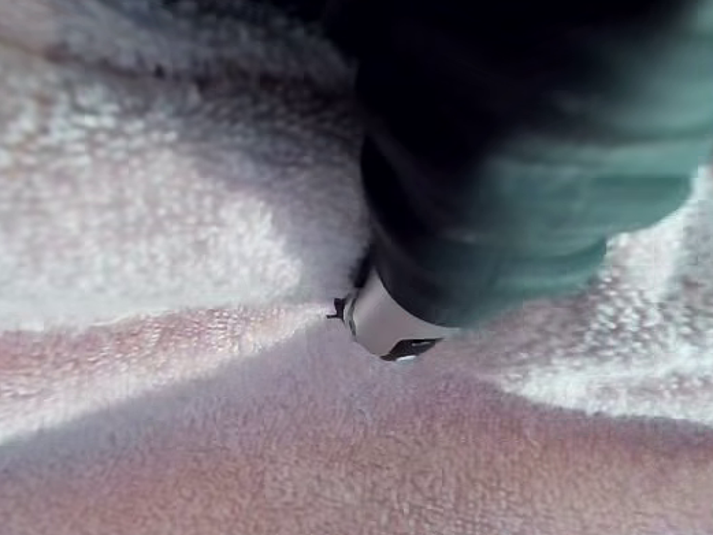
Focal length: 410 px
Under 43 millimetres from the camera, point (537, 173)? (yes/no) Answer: no
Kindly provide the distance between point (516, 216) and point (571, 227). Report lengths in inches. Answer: Around 0.6 inches.
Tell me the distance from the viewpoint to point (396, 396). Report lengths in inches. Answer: It's 5.9 inches away.
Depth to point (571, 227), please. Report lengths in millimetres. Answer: It's 93 millimetres away.
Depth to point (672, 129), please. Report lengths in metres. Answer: I'd say 0.065 metres.
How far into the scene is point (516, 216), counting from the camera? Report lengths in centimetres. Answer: About 8.7 centimetres.
